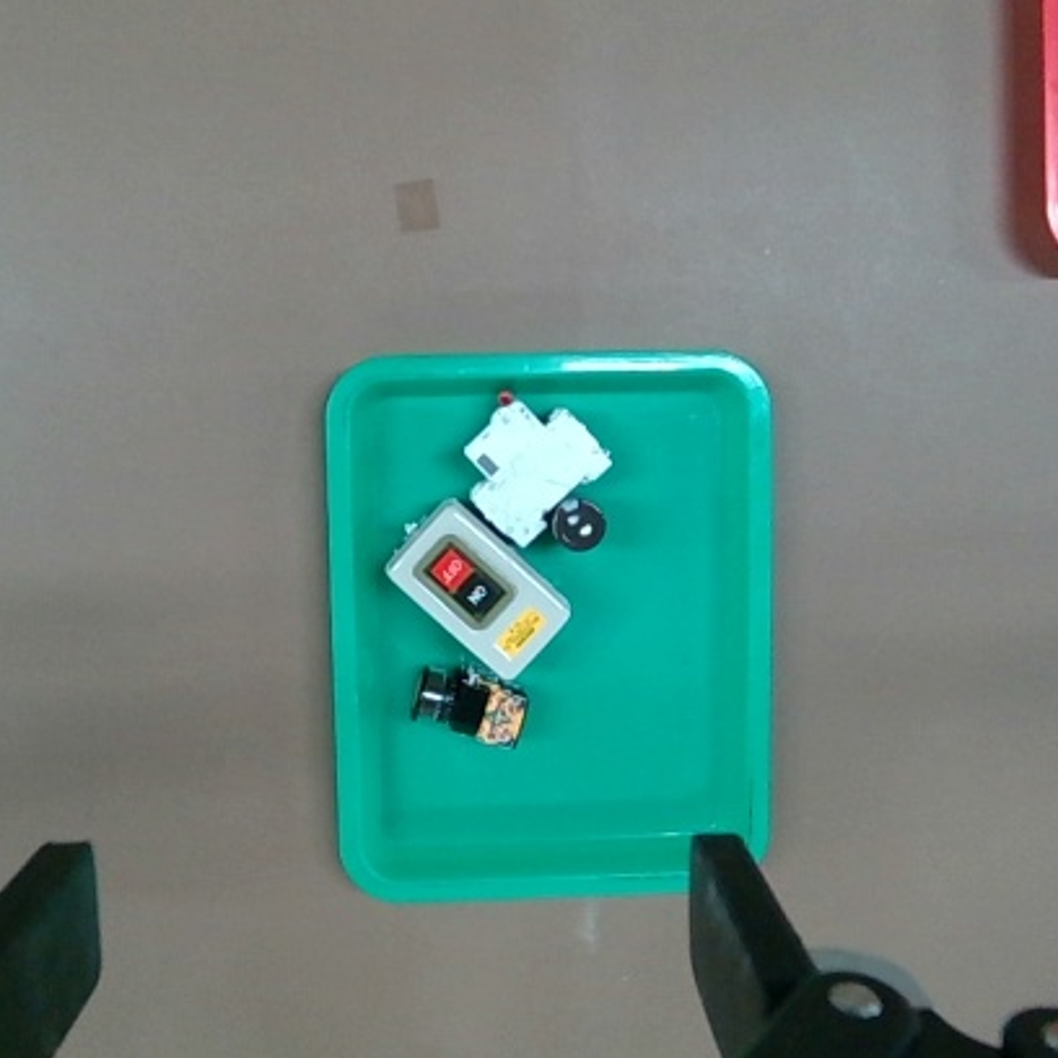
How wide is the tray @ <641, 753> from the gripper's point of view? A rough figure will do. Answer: 10 inches.
